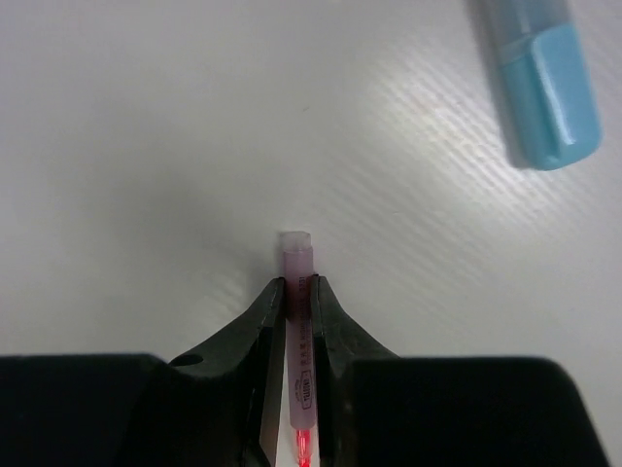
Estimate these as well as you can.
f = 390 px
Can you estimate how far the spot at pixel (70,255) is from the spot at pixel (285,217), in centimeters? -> 8.6 cm.
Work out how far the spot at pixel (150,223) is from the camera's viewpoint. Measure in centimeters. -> 14.5 cm.
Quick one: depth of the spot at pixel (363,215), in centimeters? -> 14.4 cm.
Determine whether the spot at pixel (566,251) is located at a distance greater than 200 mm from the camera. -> No.
